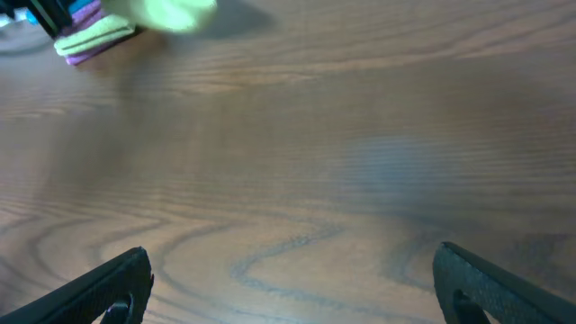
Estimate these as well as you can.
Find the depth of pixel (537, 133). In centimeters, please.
Maybe 24.2 centimeters.

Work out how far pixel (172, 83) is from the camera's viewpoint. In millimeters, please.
Looks like 435 millimeters.

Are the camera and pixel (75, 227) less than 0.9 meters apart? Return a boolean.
True

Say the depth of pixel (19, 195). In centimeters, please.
43.3 centimeters, roughly.

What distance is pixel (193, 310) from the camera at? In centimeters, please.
Approximately 26.9 centimeters.

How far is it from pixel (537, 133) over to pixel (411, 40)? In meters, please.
Close to 0.158 meters.

